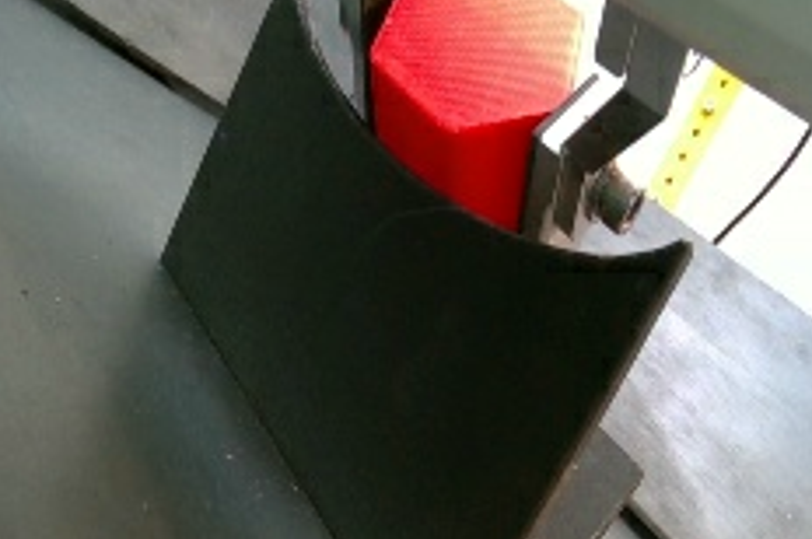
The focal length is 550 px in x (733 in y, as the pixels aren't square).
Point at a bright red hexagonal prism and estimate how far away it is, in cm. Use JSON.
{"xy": [470, 61], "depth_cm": 12.0}
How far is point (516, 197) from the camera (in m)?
0.122
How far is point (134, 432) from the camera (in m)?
0.098
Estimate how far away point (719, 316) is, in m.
0.373
